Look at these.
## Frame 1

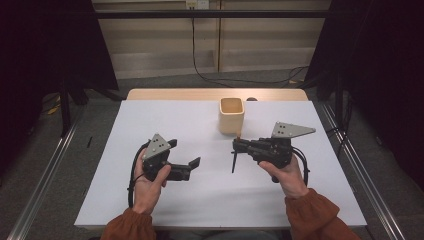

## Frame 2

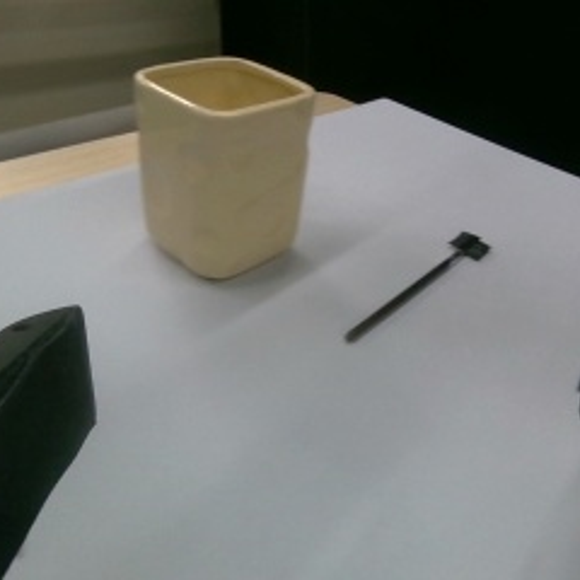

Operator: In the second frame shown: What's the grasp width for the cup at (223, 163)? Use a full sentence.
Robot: The real-world width of the cup at (223, 163) is close to 3.9 inches.
